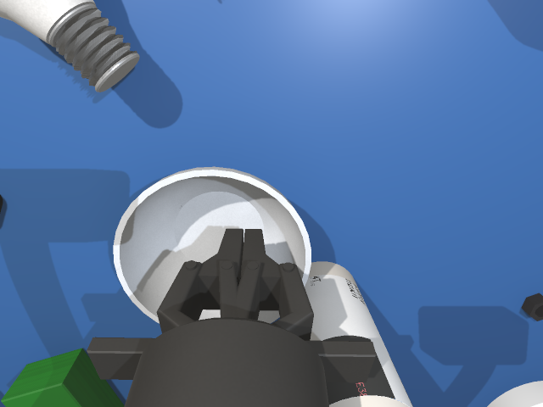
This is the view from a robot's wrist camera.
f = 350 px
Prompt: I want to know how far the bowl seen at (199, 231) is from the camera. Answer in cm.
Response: The depth is 20.8 cm.

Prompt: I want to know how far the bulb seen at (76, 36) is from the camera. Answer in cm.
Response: The depth is 14.0 cm.

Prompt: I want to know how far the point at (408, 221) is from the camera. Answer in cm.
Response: The depth is 21.9 cm.

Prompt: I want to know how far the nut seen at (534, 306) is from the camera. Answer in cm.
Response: The depth is 24.1 cm.

